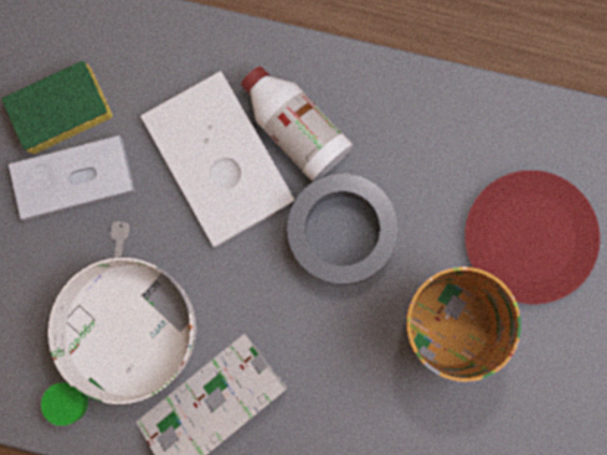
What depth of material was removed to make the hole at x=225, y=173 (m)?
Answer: 0.011 m
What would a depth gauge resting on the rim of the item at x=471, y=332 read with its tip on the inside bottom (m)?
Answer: 0.131 m
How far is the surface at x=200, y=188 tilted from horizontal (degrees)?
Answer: 0°
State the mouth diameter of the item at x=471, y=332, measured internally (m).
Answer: 0.097 m
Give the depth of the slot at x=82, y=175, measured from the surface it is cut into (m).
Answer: 0.009 m
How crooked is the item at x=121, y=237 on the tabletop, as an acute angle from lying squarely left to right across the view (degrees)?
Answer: 85°
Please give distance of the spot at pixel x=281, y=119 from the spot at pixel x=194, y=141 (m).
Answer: 0.102 m
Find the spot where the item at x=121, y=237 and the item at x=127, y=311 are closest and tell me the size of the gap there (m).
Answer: 0.008 m
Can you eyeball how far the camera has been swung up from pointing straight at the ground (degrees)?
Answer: 6°
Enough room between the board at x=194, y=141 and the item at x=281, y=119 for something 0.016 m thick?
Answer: no
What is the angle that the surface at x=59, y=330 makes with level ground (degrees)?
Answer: 85°
